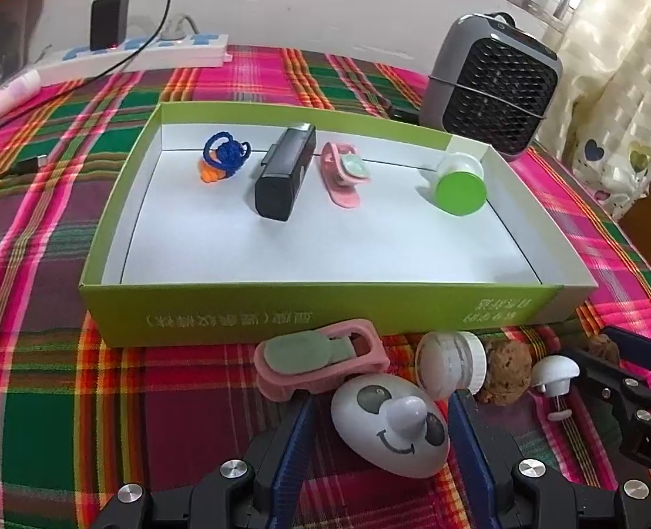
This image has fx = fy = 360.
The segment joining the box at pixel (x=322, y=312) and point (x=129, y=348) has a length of 8 cm.
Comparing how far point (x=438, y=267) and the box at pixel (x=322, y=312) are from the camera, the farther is point (x=438, y=267).
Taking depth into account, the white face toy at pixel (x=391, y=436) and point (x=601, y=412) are 14 cm apart.
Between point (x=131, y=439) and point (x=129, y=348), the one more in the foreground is point (x=131, y=439).
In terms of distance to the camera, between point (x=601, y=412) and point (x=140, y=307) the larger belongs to point (x=601, y=412).
